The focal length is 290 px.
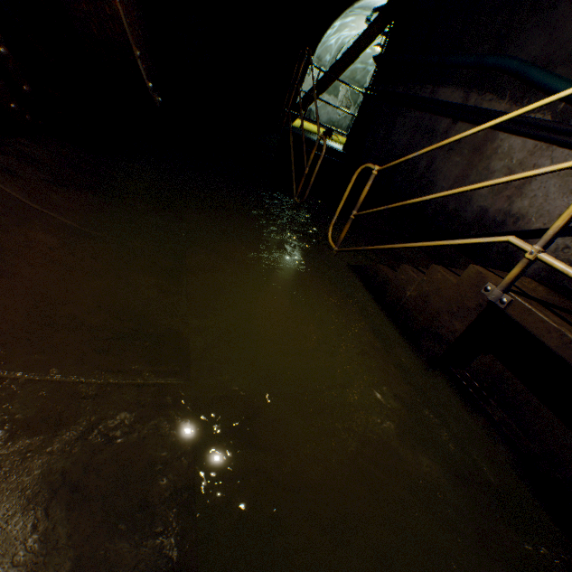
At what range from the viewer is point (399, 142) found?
15.2ft

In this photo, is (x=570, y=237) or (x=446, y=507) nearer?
(x=446, y=507)

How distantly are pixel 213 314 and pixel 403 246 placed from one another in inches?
66.3

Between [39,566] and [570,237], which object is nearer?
[39,566]

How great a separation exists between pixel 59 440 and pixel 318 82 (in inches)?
469

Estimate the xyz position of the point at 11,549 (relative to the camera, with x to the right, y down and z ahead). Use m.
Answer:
(-0.78, 0.75, 0.83)

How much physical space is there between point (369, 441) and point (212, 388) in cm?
98

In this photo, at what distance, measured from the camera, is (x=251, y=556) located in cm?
113

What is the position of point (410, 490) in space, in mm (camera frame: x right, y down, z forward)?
(680, 1116, 1579)

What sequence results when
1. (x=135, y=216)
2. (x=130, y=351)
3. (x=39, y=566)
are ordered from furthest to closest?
(x=135, y=216) > (x=130, y=351) > (x=39, y=566)

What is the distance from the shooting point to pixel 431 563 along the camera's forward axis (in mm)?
1327

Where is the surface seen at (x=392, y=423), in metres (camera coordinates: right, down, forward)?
(0.71, 0.91, 1.91)

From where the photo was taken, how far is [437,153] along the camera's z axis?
13.1 ft

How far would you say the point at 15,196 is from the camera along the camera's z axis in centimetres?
184

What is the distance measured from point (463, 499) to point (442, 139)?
13.5ft

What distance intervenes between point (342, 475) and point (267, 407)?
1.71ft

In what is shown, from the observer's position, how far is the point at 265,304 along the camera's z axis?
2464mm

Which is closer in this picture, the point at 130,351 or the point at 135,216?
the point at 130,351

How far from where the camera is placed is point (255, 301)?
2457 millimetres

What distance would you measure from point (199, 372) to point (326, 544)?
1.02 metres

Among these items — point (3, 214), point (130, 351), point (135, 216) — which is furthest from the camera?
point (135, 216)

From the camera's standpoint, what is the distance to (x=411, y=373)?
7.36 feet

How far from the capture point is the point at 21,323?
1.32 meters
